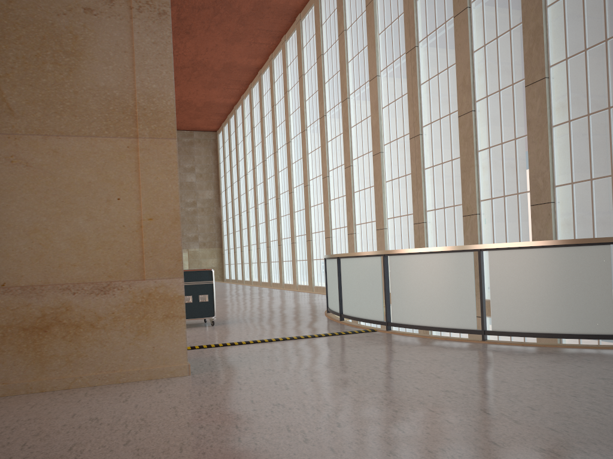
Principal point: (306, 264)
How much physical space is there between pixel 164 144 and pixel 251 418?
4.35 meters

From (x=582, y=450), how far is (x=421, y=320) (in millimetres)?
6440

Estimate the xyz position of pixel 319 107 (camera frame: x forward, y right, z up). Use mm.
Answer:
(30968, 787, 9187)

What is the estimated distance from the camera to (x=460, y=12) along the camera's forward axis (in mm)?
18281

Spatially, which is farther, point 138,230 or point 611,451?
point 138,230

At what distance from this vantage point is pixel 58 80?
290 inches

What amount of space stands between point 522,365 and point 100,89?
281 inches

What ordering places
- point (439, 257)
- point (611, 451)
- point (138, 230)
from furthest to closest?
point (439, 257), point (138, 230), point (611, 451)

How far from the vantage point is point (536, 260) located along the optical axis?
8982 mm

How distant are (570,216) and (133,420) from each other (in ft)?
42.4

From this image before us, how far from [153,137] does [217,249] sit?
2163 inches

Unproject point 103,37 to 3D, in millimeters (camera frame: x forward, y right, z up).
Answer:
(7567, -2903, 3237)

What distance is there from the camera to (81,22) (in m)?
7.47

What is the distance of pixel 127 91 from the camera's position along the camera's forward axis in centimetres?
767

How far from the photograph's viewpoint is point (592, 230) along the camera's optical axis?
13.8 metres

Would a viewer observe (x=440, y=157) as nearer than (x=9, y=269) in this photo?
No

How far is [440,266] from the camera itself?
33.5 ft

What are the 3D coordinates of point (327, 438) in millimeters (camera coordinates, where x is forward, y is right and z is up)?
(4790, 192, -1578)

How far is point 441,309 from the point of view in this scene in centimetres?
1024

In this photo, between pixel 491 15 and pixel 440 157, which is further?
pixel 440 157

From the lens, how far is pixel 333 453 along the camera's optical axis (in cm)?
440

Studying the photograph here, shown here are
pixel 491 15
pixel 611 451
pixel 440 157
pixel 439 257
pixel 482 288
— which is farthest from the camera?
pixel 440 157

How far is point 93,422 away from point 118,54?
202 inches
